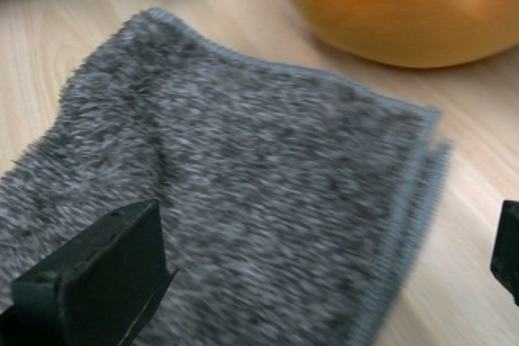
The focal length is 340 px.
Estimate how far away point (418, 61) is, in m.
0.155
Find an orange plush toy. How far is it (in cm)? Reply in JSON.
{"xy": [436, 27], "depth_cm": 13.4}
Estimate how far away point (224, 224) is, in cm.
14.2
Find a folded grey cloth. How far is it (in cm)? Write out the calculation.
Location: (233, 218)
Endpoints: (26, 152), (398, 286)
Apparent size = sqrt((398 - 26)^2 + (286 - 152)^2) = 395 px
Real size: about 17.2 cm
Depth = focal length * real size / apparent size = 340 * 17.2 / 395 = 14.8 cm
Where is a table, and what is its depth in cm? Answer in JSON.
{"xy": [513, 133], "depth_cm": 15.5}
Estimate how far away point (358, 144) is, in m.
0.150
